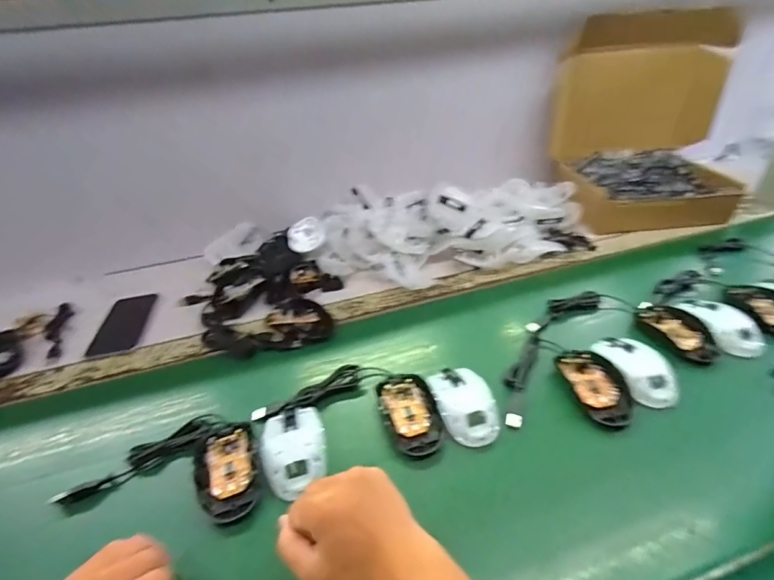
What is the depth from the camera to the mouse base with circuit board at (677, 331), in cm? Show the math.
Edges: (639, 308), (715, 360)
Physical span across the view ≈ 11.8 cm
Apparent span = √((715 − 639)² + (360 − 308)²) = 92 px
Focal length ≈ 410 px
Depth = focal length × physical span ÷ apparent span = 410 × 11.8 ÷ 92 = 52.6 cm
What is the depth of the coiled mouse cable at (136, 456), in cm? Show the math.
Edges: (52, 503), (223, 419)
Physical span across the view ≈ 19.8 cm
Apparent span = √((223 − 52)² + (503 − 419)²) = 191 px
Depth = focal length × physical span ÷ apparent span = 410 × 19.8 ÷ 191 = 42.5 cm
